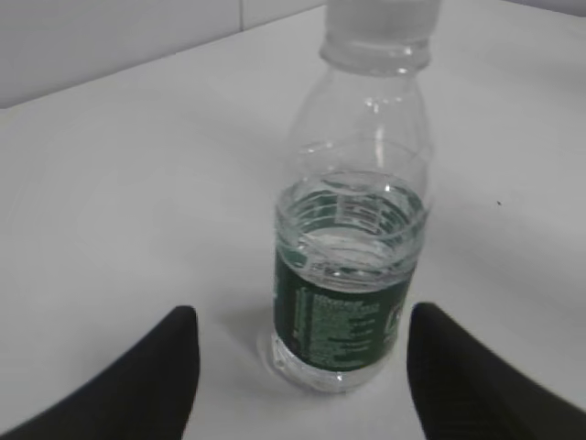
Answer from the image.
**What's the depth of pixel [300, 396] in this frame?**
Seen from the camera, pixel [300, 396] lies at a depth of 210 millimeters.

**What's the camera's distance to pixel [443, 362]?**
Seen from the camera, pixel [443, 362] lies at a depth of 95 millimeters.

**What's the distance from my viewpoint to pixel [48, 54]?**
From where the picture was taken, pixel [48, 54] is about 445 millimeters away.

**At what distance from the camera does pixel [471, 128] appear?**
The range from the camera to pixel [471, 128] is 382 millimeters.

